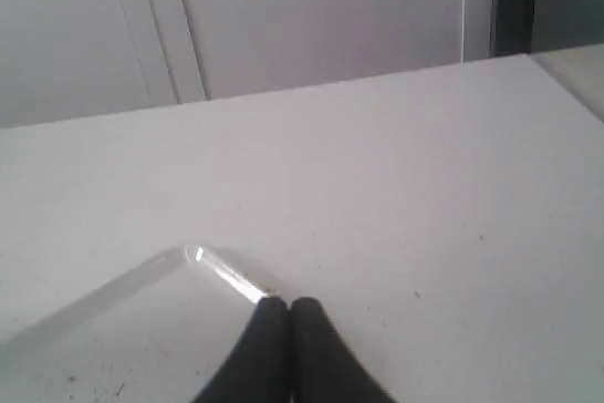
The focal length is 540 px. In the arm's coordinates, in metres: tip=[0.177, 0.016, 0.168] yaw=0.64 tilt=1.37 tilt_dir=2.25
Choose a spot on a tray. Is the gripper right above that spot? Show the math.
Tray: at (96, 307)
Spot straight below the gripper: below the picture
Gap right in the picture: about -0.159 m
Gap up in the picture: about 0.212 m
Picture right, in the arm's axes = (cos(yaw), sin(yaw)) = (cos(0.64), sin(0.64)) = (0.802, 0.597)
Picture up, in the arm's axes = (-sin(yaw), cos(yaw)) = (-0.597, 0.802)
Move = gap right * picture right + gap up * picture up = -0.159 * (0.802, 0.597) + 0.212 * (-0.597, 0.802) = (-0.254, 0.075) m
Target = tip + move = (0.177, 0.016) + (-0.254, 0.075) = (-0.077, 0.091) m
Length of the move = sqrt((-0.254)^2 + 0.075^2) = 0.265 m
Lined up (within 0.02 m)? 0.265 >= 0.02, so no
